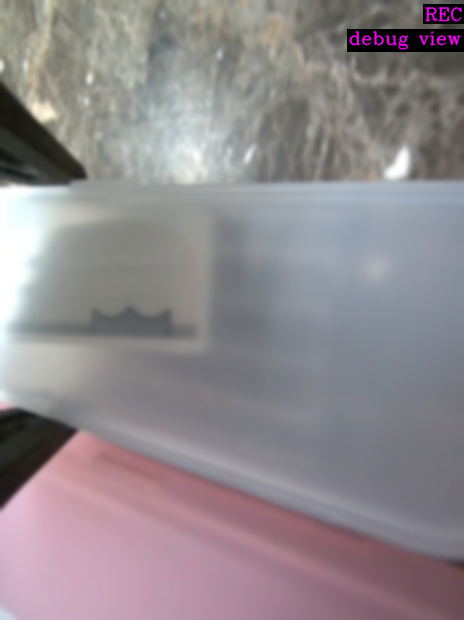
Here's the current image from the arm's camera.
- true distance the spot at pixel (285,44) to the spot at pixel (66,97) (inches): 3.3
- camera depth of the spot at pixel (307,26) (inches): 2.9
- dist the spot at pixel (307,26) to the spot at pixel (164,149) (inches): 2.2
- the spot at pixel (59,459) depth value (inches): 4.6
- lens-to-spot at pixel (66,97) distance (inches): 4.0
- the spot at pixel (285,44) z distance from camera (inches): 2.9
